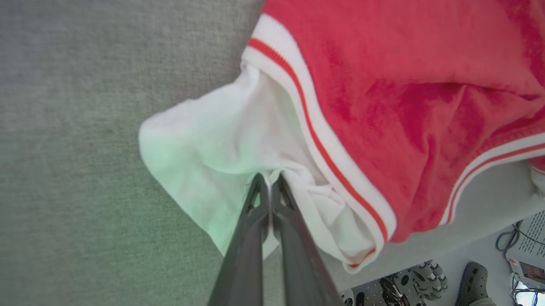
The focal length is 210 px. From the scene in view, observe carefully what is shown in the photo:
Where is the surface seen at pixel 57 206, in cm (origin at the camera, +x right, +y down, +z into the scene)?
(-9.2, 2.5, 8.5)

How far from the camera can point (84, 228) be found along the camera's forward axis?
3.57 inches

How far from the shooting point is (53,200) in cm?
8.4

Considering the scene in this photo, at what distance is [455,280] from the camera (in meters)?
0.68

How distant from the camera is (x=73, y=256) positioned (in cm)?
9.2

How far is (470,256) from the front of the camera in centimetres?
70.4

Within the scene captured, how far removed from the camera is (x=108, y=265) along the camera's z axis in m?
0.10

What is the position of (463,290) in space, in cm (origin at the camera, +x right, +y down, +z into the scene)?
(65.2, 48.8, 67.3)

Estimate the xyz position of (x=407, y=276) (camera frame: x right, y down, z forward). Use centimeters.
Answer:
(30.4, 29.0, 45.8)

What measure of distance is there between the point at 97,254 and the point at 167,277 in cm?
3.4

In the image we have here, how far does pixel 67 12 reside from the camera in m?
0.08

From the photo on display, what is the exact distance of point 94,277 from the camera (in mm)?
96

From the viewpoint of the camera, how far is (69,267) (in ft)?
0.30

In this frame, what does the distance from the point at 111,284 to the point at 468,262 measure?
3.384 feet

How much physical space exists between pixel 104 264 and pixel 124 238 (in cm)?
1.7
